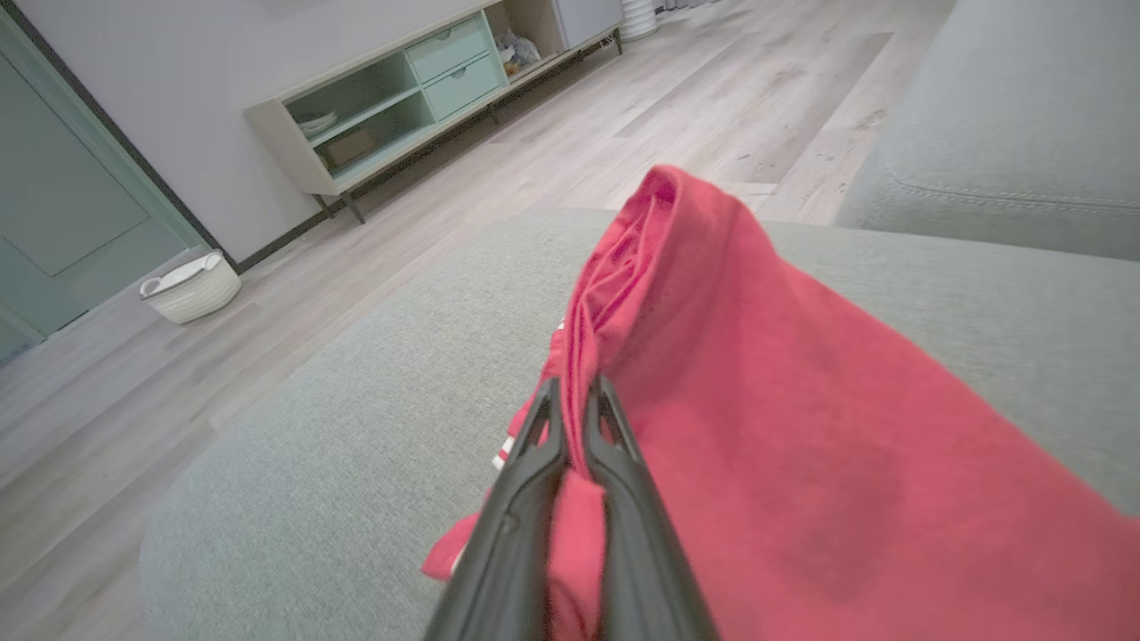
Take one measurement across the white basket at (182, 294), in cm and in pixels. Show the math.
Real size ≈ 33.2 cm
Opposite edges: (152, 308), (235, 272)
Size in the image = sqrt((235 - 152)^2 + (308 - 272)^2) = 90 px
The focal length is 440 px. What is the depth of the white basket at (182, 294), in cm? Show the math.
Depth = focal length * real size / size in the image = 440 * 33.2 / 90 = 162.3 cm
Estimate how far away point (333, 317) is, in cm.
128.7
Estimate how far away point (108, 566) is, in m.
0.851
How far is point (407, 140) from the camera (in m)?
1.892
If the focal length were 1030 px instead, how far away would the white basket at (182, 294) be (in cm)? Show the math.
Depth = focal length * real size / size in the image = 1030 * 33.2 / 90 = 380.0 cm
